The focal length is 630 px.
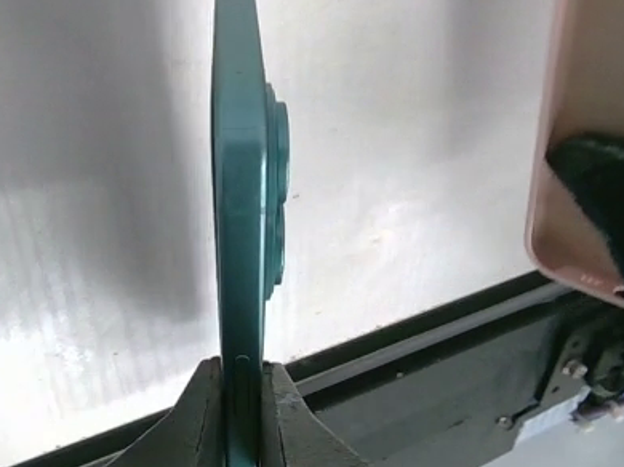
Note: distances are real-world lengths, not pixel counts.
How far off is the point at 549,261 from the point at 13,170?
6.42 inches

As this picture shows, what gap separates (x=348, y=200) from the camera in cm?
23.4

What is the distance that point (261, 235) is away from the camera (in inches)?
3.70

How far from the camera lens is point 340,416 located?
0.994 ft

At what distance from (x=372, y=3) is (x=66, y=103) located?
3.75 inches

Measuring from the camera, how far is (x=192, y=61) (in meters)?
0.174

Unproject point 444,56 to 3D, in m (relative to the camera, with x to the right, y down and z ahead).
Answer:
(0.044, -0.059, 0.225)

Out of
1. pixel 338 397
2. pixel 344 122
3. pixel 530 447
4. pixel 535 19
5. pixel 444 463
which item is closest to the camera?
pixel 344 122

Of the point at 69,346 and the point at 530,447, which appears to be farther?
the point at 530,447

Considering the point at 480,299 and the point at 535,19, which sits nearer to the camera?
the point at 535,19

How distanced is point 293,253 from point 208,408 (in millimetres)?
129

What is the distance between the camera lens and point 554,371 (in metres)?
0.398

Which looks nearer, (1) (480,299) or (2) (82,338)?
(2) (82,338)

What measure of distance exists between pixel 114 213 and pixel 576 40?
0.445 feet

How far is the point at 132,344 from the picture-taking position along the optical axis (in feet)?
0.695

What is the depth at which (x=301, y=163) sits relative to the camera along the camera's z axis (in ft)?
0.698

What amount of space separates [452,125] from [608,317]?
8.88 inches

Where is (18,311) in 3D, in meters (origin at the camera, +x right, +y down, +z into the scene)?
(-0.089, 0.023, 0.181)

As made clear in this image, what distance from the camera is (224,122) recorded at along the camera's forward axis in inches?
3.43

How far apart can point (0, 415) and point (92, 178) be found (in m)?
0.089

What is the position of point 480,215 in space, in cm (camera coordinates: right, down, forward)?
(7.3, -0.7, 28.3)

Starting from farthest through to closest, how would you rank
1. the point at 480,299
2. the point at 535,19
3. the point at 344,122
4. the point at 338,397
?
the point at 480,299 → the point at 338,397 → the point at 535,19 → the point at 344,122

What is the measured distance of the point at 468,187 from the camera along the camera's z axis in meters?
0.269
